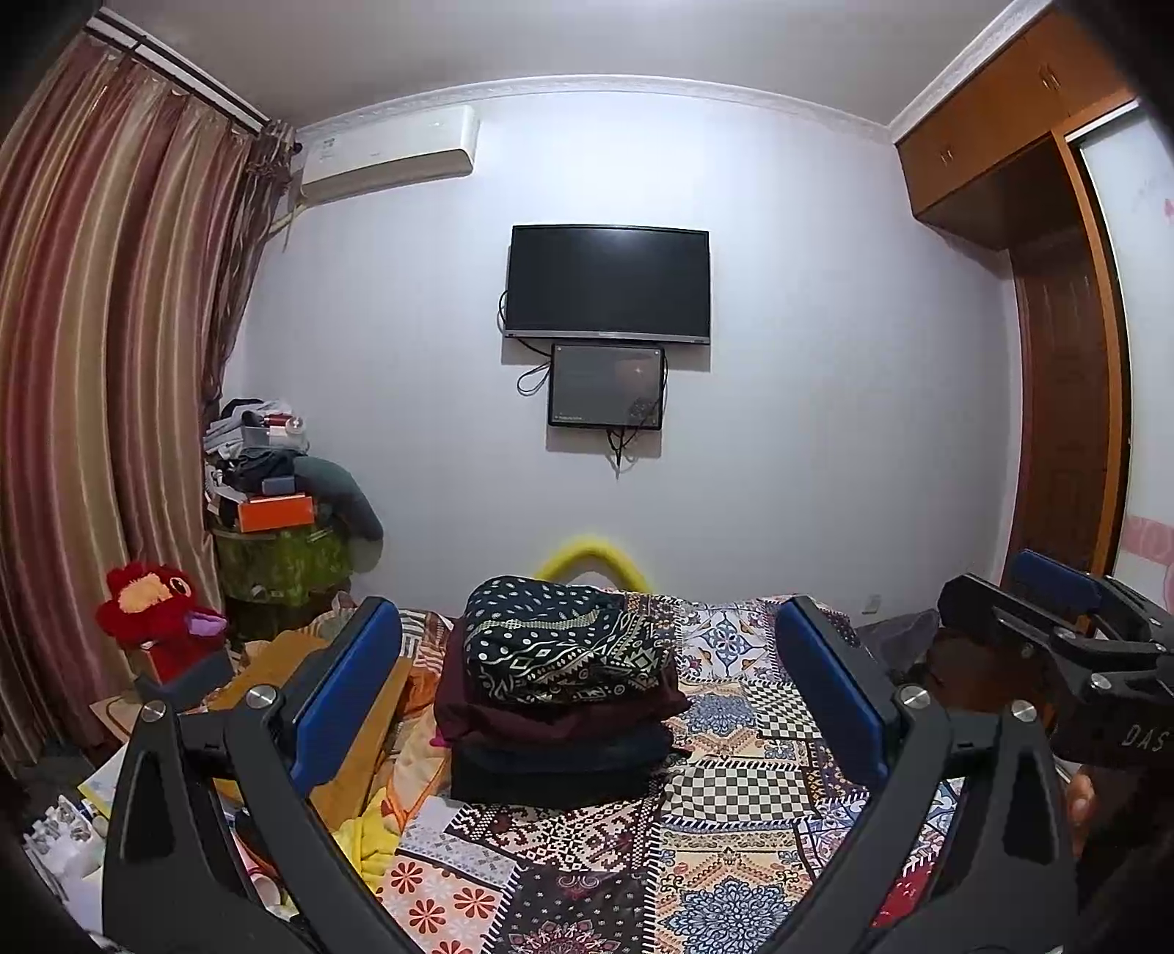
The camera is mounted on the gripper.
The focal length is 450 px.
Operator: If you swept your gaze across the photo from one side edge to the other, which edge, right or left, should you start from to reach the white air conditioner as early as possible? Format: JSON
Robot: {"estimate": "left"}
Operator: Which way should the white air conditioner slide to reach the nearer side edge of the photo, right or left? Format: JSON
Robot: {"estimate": "left"}
